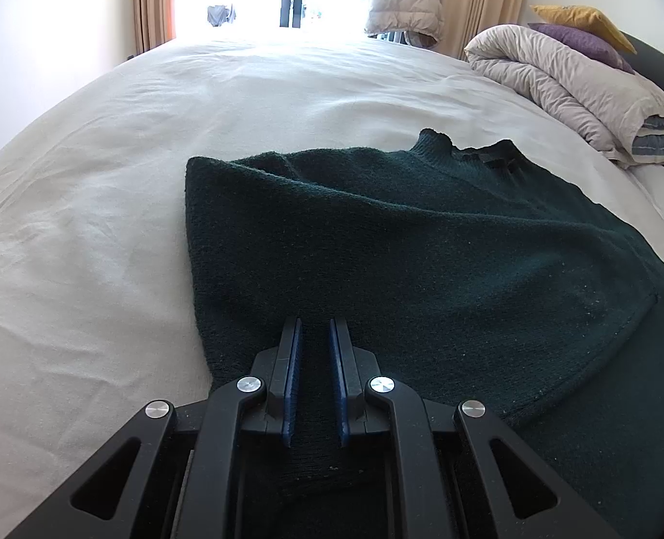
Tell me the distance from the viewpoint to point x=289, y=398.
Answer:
7.7 centimetres
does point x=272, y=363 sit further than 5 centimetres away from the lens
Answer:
yes
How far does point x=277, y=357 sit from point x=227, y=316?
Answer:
3.3 centimetres
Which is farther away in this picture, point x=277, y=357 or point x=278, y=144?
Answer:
point x=278, y=144
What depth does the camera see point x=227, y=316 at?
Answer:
11.3 centimetres
